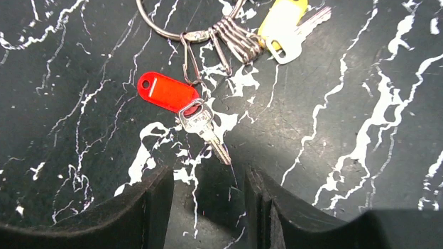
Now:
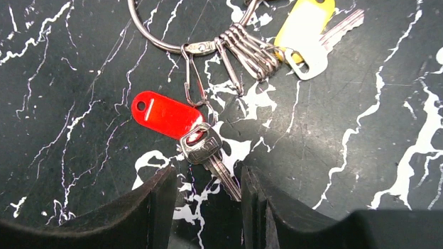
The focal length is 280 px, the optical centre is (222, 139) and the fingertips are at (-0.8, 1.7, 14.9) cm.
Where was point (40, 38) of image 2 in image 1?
[58, 26]
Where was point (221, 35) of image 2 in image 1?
[214, 26]
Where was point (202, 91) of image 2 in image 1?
[197, 72]
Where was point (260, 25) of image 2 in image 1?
[246, 18]
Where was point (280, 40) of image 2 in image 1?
[262, 30]
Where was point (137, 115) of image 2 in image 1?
[142, 92]
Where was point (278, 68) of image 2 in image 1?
[260, 54]
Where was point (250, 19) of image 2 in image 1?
[238, 13]
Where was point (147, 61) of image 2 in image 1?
[151, 47]
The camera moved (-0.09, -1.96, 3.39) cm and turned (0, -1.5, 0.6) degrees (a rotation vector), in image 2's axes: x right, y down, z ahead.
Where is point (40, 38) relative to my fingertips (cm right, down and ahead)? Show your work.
Same point in image 1: (58, 26)
Lens distortion: small
Without the rotation = (58, 26) rotated by (0, 1.5, -0.6) degrees = (67, 29)
Shift in x = 67 - 40 = 27 px
Pixels from centre = 67 - 222 = -155 px
Depth = (focal length * move right - pixels from centre * move ahead) / shift = (280 * (-0.09) - (-155) * 3.39) / 27 = (-25.2 - (-525.45)) / 27 = 500.25 / 27 = 18.5 cm
Right of the camera ~ -12.2 cm
Down from the camera ~ -6.8 cm
From the fingertips = (right, down, depth) - fingertips = (-12.2, -6.8, 18.5) - (-0.8, 1.7, 14.9) = (-11.4, -8.5, 3.6) cm
Would closing now pinch that exact spot? no
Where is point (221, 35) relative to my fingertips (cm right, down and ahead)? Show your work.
Same point in image 1: (214, 26)
Lens distortion: small
Without the rotation = (214, 26) rotated by (0, 1.5, -0.6) degrees = (220, 26)
Shift in y = 26 - 35 = -9 px, too small to triangulate
Depth ~ 16.7 cm
Right of the camera = (x - centre x) * depth / focal length = (221 - 222) * 16.7 / 280 = -0.1 cm
Down from the camera = (y - centre y) * depth / focal length = (35 - 139) * 16.7 / 280 = -6.2 cm
From the fingertips = (right, down, depth) - fingertips = (-0.1, -6.2, 16.7) - (-0.8, 1.7, 14.9) = (0.7, -7.9, 1.8) cm
Would closing now pinch that exact spot? no
